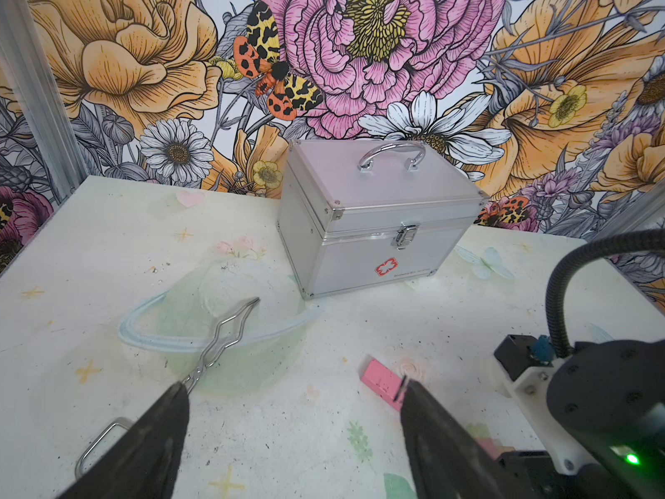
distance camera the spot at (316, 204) 34.4 cm
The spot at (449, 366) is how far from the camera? 41.2 cm
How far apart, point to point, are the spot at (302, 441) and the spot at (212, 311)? 18.2 cm
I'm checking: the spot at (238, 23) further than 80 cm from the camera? no
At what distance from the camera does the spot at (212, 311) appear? 36.4 cm
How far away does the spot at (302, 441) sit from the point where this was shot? 29.9 cm
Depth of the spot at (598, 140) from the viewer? 59.5 cm
